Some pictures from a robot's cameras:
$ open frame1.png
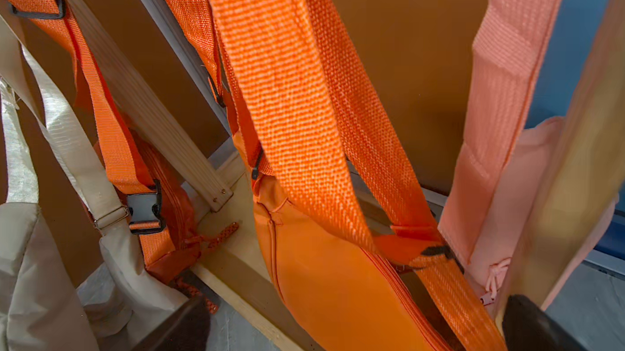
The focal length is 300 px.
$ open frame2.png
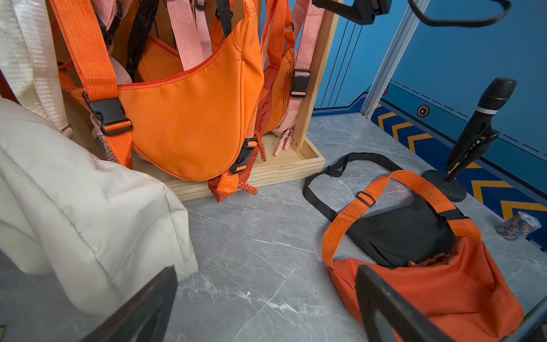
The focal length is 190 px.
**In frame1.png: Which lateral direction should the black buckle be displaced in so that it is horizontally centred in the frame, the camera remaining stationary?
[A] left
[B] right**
[B] right

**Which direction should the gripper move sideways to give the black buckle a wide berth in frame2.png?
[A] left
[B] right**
[B] right

